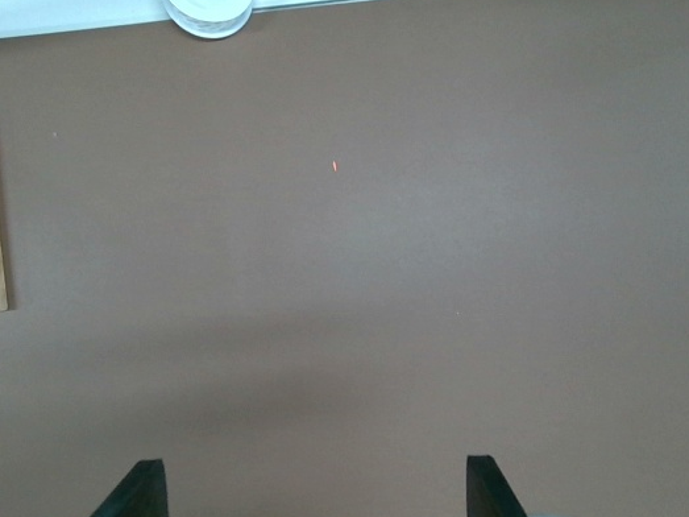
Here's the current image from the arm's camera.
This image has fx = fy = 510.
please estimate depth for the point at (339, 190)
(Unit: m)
0.609m
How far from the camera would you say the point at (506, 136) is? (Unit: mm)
605mm
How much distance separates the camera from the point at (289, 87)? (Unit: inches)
24.0in
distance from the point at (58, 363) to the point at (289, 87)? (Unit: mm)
433mm
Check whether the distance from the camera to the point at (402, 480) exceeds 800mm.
Nope
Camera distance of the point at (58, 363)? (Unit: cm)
61.5cm
